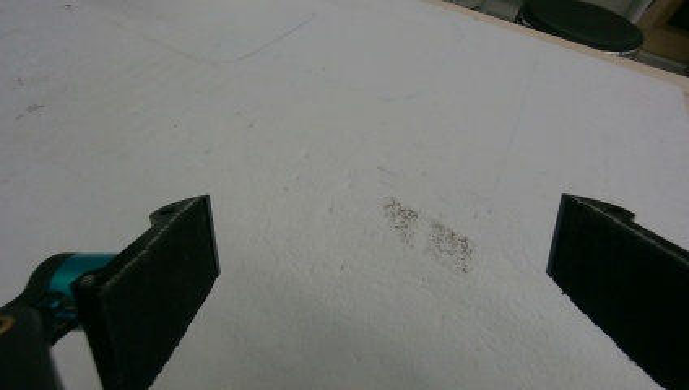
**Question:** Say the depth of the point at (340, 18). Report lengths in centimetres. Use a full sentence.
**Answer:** From the viewpoint of this photo, the point at (340, 18) is 33.4 cm away.

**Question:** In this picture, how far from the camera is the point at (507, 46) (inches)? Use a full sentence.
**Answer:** The distance between the lens and the point at (507, 46) is 13.1 in.

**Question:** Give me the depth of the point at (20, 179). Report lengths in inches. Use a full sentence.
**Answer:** The distance between the lens and the point at (20, 179) is 6.9 in.

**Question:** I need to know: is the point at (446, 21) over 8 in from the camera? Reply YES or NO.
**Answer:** YES

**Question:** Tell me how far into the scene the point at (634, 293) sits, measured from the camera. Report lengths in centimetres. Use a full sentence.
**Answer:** The point at (634, 293) lies at roughly 7.2 cm from the camera.

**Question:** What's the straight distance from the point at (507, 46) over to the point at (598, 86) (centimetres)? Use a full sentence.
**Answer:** The point at (507, 46) and the point at (598, 86) are 8.6 cm apart.

